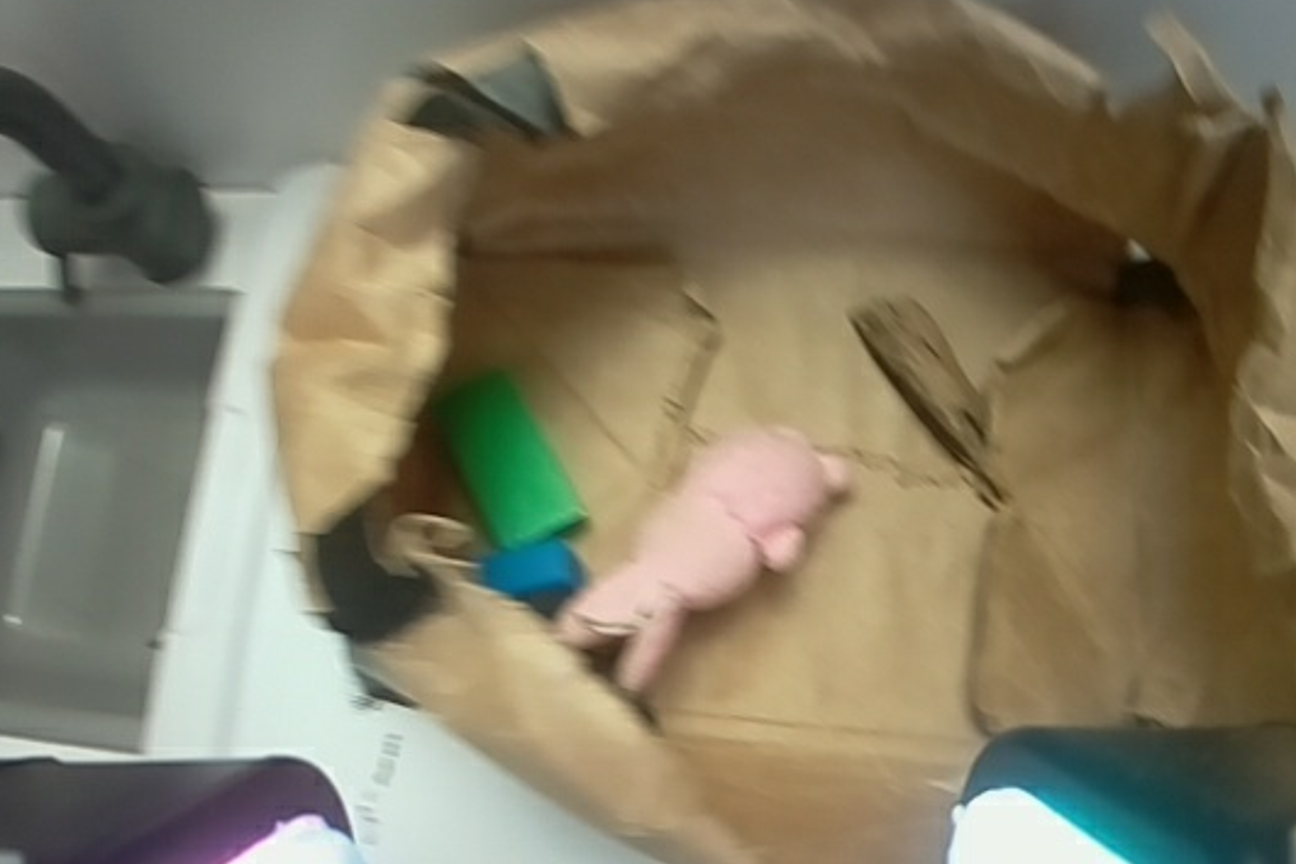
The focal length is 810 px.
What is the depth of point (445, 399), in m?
0.28
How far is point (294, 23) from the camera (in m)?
0.25
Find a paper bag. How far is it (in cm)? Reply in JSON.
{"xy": [1253, 294], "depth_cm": 17.5}
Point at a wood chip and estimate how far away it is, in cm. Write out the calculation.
Pixel: (931, 384)
Edge pixels: (915, 415), (968, 380)
Size in pixels = √((968 - 915)² + (415 - 380)²) = 64 px
True size ≈ 2.0 cm
Depth = focal length · true size / size in pixels = 810 · 2.0 / 64 = 25.3 cm
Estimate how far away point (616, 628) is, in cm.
22.4
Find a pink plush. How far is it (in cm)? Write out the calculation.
Pixel: (718, 538)
Edge pixels: (620, 653), (805, 443)
Size in pixels = √((805 - 620)² + (653 - 443)²) = 280 px
True size ≈ 8.6 cm
Depth = focal length · true size / size in pixels = 810 · 8.6 / 280 = 24.9 cm
